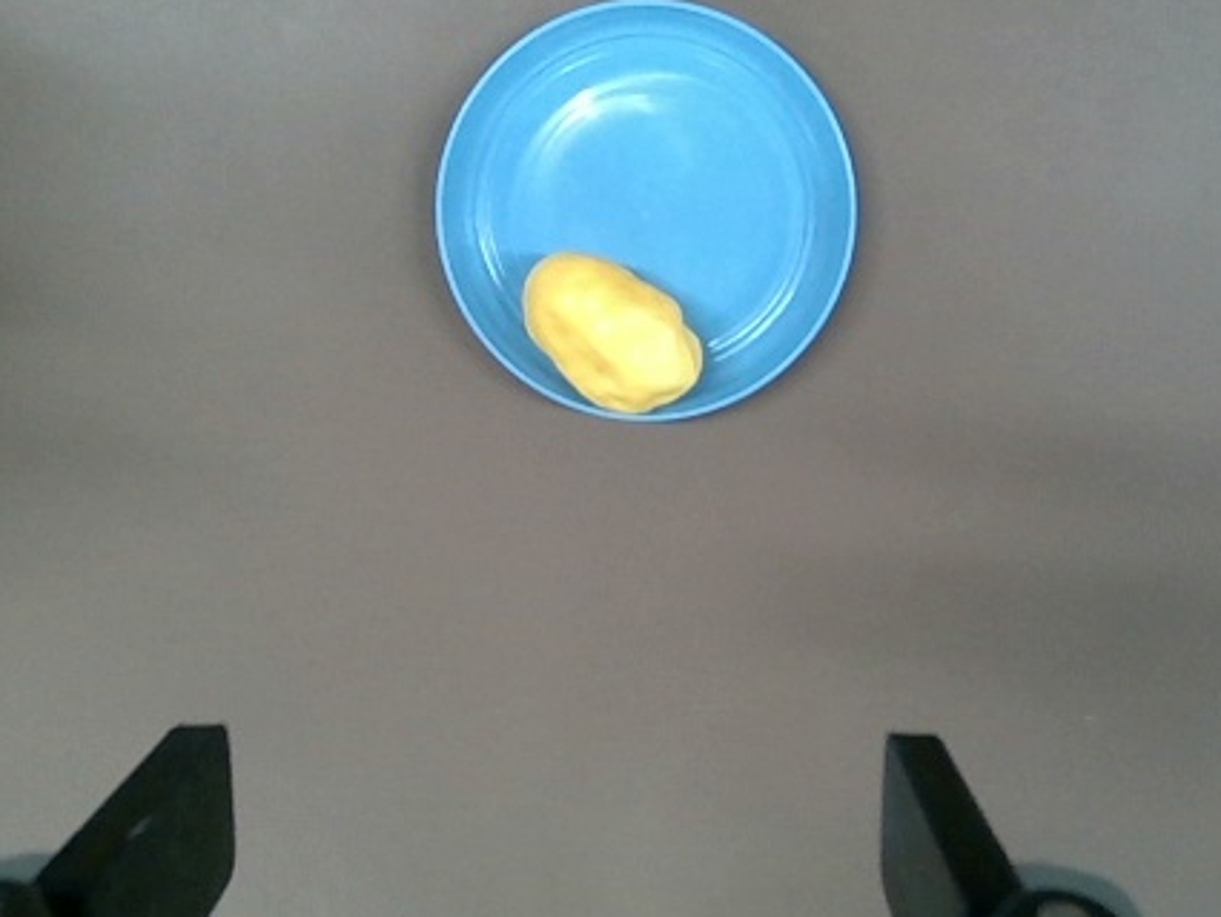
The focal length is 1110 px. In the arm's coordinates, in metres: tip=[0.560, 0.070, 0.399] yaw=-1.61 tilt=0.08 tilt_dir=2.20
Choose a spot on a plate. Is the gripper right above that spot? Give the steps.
Plate: at (649, 136)
Spot straight below the gripper: (656, 359)
Error right in the image ≈ -0.004 m
Error up in the image ≈ 0.101 m
Image right, in the arm's axes = (cos(yaw), sin(yaw)) = (cos(-1.61), sin(-1.61)) = (-0.039, -0.999)
Image up, in the arm's axes = (-sin(yaw), cos(yaw)) = (0.999, -0.039)
Move = error right × image right + error up × image up = -0.004 × (-0.039, -0.999) + 0.101 × (0.999, -0.039) = (0.101, 0.000) m
Target = tip + move = (0.560, 0.070) + (0.101, 0.000) = (0.661, 0.070) m
Distance to move = √(0.101² + 0.000²) = 0.101 m
Lined up (within 0.02 m)? 0.101 ≥ 0.02, so no
